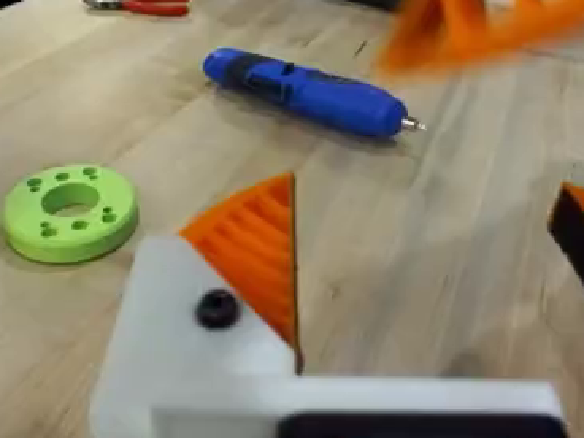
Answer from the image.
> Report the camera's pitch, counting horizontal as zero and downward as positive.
41 deg
